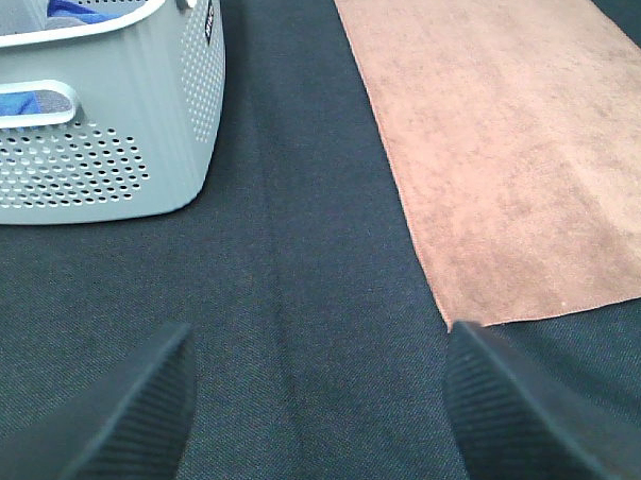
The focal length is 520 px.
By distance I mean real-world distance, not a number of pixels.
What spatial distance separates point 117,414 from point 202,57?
41.6 cm

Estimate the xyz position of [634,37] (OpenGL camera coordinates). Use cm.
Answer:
(37.6, 24.3, -62.7)

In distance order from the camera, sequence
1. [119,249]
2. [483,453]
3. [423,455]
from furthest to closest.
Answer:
[119,249], [423,455], [483,453]

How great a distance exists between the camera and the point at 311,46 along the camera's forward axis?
63.6 centimetres

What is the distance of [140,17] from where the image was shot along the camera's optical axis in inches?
12.60

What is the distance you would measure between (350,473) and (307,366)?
0.076 metres

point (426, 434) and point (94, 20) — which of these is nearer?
point (426, 434)

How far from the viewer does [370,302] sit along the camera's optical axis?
41.2 centimetres

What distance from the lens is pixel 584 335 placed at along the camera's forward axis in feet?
1.279

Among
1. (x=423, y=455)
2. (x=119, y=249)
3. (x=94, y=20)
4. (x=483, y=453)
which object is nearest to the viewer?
(x=483, y=453)

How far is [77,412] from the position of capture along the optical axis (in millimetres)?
81

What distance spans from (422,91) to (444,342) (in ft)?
0.992

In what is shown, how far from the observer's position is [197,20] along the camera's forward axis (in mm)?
426

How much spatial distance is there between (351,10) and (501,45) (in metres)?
0.198

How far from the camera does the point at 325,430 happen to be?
352 millimetres

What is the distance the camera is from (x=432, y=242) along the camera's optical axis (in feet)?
1.461

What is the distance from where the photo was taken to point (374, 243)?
447 mm

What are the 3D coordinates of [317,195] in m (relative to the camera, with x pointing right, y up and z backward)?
(-0.003, 0.041, -0.483)

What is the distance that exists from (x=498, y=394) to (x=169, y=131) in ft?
1.176

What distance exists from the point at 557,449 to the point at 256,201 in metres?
0.423

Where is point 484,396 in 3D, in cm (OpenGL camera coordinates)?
(3.0, -2.9, -9.9)

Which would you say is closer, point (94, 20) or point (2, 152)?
point (2, 152)

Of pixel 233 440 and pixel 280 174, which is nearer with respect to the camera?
pixel 233 440
